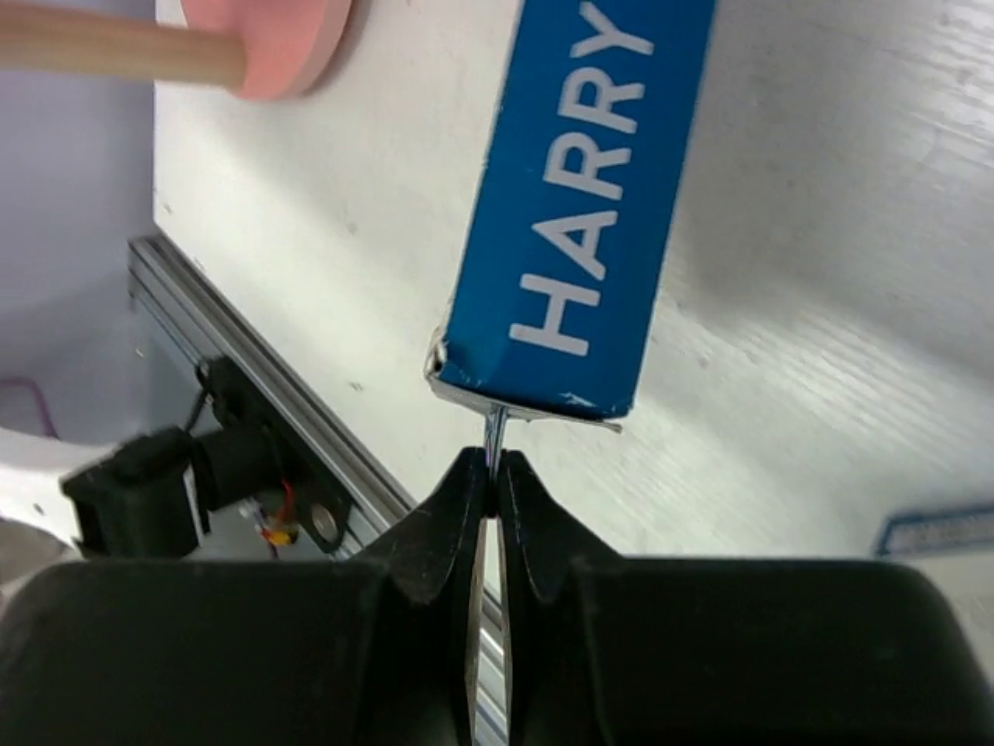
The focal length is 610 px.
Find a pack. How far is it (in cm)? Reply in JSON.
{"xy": [583, 218], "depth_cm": 11.0}
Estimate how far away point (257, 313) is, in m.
0.49
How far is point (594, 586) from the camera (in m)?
0.03
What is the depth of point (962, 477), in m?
0.20
